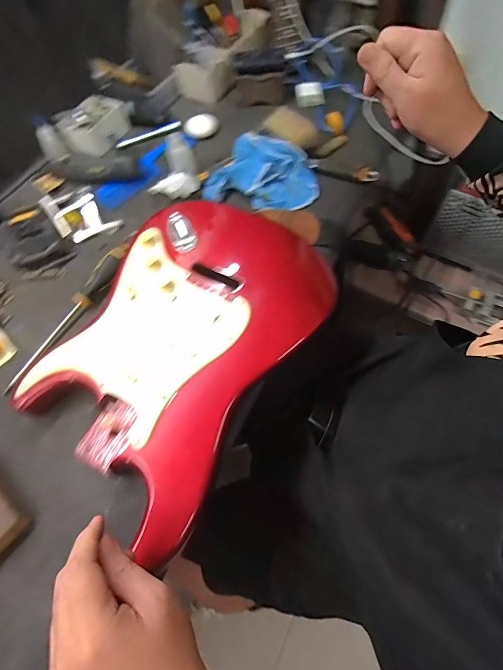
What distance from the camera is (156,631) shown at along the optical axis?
10.15 inches

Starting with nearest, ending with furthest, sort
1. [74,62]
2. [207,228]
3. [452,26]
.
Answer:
[207,228]
[74,62]
[452,26]

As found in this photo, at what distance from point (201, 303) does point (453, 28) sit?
1.118m

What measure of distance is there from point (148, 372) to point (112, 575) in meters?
0.204

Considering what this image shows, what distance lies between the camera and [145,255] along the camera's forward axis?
50.0cm

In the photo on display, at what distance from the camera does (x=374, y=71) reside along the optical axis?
0.332 m

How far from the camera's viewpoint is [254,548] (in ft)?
1.743

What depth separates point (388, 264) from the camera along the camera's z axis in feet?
3.062

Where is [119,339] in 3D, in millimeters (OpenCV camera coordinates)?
(-165, 5, 449)

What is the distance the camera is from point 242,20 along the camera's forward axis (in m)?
0.761

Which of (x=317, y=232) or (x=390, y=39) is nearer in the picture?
(x=390, y=39)

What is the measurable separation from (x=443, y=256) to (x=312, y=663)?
0.936 meters

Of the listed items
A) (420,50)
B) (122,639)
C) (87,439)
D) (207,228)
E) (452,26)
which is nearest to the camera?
(122,639)

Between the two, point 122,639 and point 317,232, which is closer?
point 122,639

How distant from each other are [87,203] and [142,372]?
337 mm

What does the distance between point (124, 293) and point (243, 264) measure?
0.166m

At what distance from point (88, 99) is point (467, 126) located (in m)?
0.699

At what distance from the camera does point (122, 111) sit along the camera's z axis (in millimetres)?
686

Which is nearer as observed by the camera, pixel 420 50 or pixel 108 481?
pixel 420 50

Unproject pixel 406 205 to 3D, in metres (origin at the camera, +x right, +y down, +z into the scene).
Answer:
(0.501, -0.419, 1.051)

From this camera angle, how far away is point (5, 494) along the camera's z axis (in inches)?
16.07

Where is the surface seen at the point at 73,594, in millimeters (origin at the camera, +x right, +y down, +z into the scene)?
(-123, 181, 257)

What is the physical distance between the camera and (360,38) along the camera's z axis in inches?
28.59
